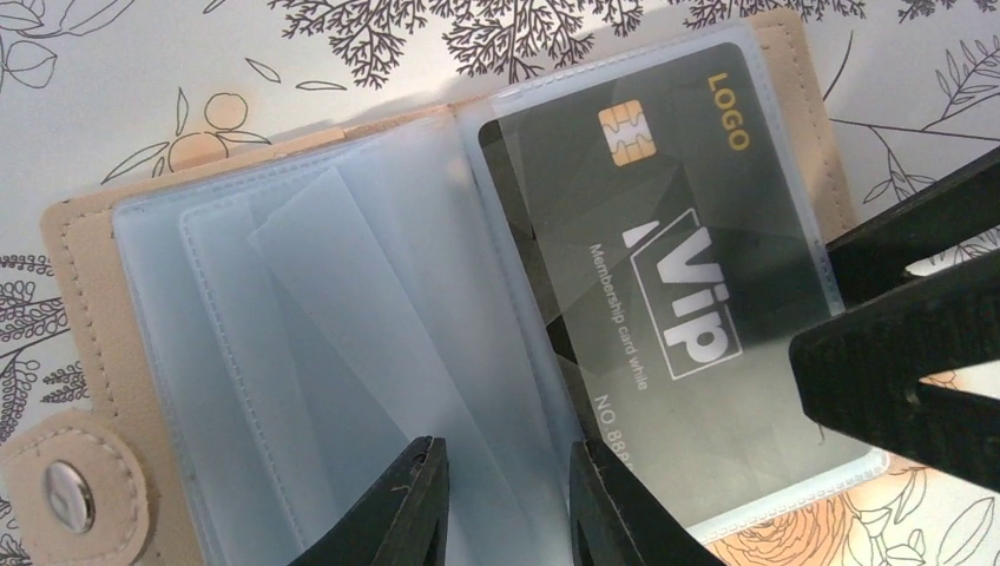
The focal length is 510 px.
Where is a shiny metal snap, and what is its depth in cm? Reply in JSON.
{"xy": [64, 486], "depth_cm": 9.6}
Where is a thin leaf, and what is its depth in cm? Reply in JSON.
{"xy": [151, 150], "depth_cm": 10.1}
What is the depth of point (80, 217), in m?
0.099
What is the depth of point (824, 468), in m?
0.100
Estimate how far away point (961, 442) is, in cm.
6.7
